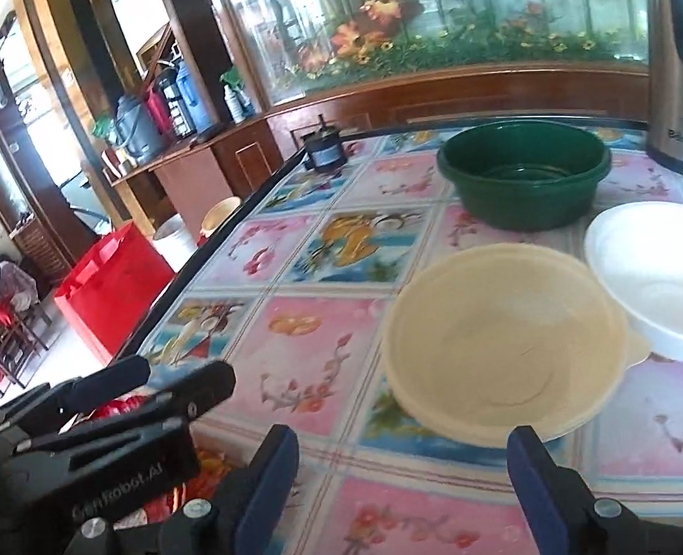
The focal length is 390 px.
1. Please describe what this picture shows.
The picture shows several bowls and a basin on a table with a colourful patterned cover, with black gripper parts in the foreground and a room with wooden furnishings behind.
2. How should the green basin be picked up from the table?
It should be grasped gently by its rim and kept level as it is lifted.
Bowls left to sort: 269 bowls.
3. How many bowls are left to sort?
There are 269 bowls left to sort.
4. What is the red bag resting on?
The red bag is resting on the floor.
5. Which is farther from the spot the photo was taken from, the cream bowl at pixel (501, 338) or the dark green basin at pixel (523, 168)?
The dark green basin.
